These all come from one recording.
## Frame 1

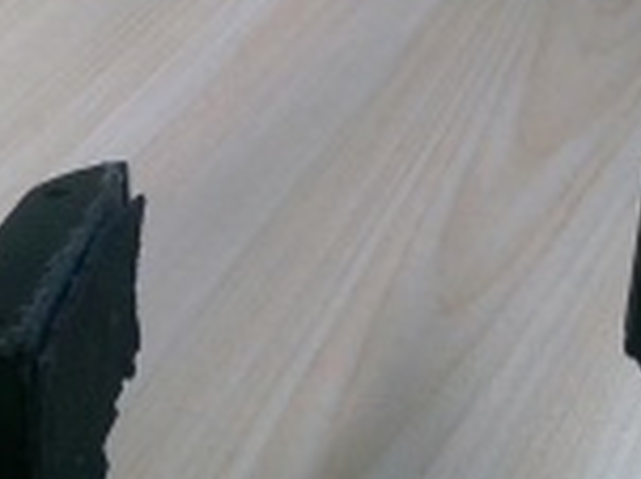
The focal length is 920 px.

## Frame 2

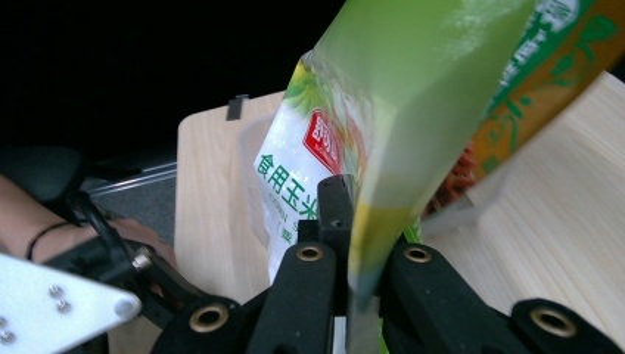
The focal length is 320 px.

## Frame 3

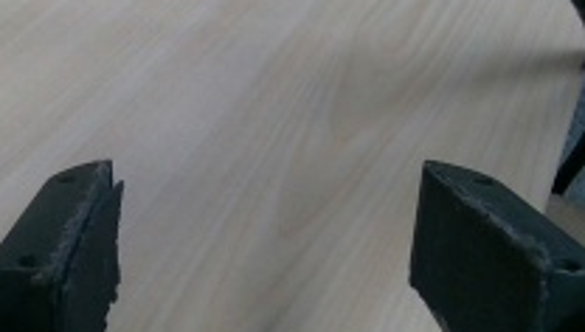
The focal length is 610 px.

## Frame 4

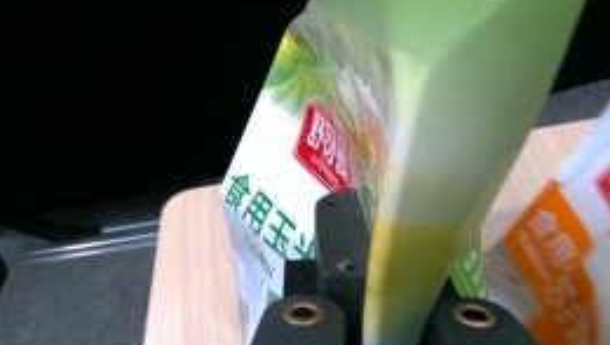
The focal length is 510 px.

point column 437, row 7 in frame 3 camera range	10.3 in
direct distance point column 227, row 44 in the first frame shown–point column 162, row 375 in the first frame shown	3.1 in
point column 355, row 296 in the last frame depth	3.1 in
